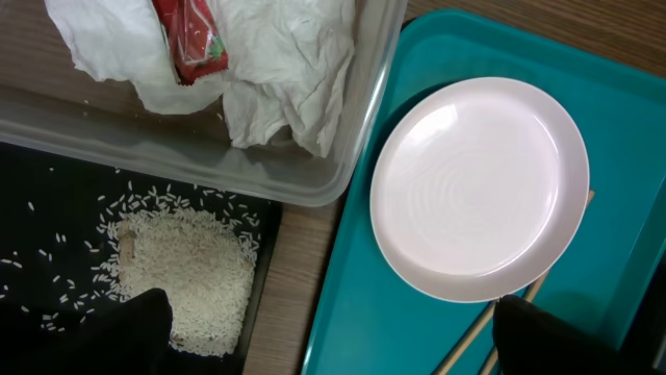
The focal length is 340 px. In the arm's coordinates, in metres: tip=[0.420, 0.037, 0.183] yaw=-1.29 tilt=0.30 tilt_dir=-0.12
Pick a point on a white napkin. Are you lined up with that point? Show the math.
White napkin: pixel (287, 41)
Going straight down, the gripper lands at: (305, 189)
Offset right in the image ≈ -0.013 m
Offset up in the image ≈ 0.107 m
Image right, in the arm's axes = (cos(yaw), sin(yaw)) = (cos(-1.29), sin(-1.29)) = (0.277, -0.961)
Image up, in the arm's axes = (-sin(yaw), cos(yaw)) = (0.961, 0.277)
Move = offset right × image right + offset up × image up = -0.013 × (0.277, -0.961) + 0.107 × (0.961, 0.277) = (0.099, 0.042) m
Goal = tip + move = (0.420, 0.037) + (0.099, 0.042) = (0.519, 0.079) m
Distance to move = √(0.099² + 0.042²) = 0.108 m
Lined up (within 0.02 m)? 0.108 ≥ 0.02, so no
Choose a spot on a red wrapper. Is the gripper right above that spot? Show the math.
Red wrapper: pixel (200, 57)
Going straight down, the gripper lands at: (305, 189)
Offset right in the image ≈ -0.070 m
Offset up in the image ≈ 0.094 m
Image right, in the arm's axes = (cos(yaw), sin(yaw)) = (cos(-1.29), sin(-1.29)) = (0.277, -0.961)
Image up, in the arm's axes = (-sin(yaw), cos(yaw)) = (0.961, 0.277)
Move = offset right × image right + offset up × image up = -0.070 × (0.277, -0.961) + 0.094 × (0.961, 0.277) = (0.071, 0.093) m
Goal = tip + move = (0.420, 0.037) + (0.071, 0.093) = (0.491, 0.130) m
Distance to move = √(0.071² + 0.093²) = 0.117 m
Lined up (within 0.02 m)? 0.117 ≥ 0.02, so no
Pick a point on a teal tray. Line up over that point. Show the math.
Teal tray: pixel (387, 331)
Going straight down, the gripper lands at: (305, 189)
Offset right in the image ≈ 0.075 m
Offset up in the image ≈ -0.135 m
Image right, in the arm's axes = (cos(yaw), sin(yaw)) = (cos(-1.29), sin(-1.29)) = (0.277, -0.961)
Image up, in the arm's axes = (-sin(yaw), cos(yaw)) = (0.961, 0.277)
Move = offset right × image right + offset up × image up = 0.075 × (0.277, -0.961) + (-0.135) × (0.961, 0.277) = (-0.109, -0.109) m
Goal = tip + move = (0.420, 0.037) + (-0.109, -0.109) = (0.311, -0.072) m
Distance to move = √((-0.109)² + (-0.109)²) = 0.154 m
Lined up to begin with (within 0.02 m)? 0.154 ≥ 0.02, so no
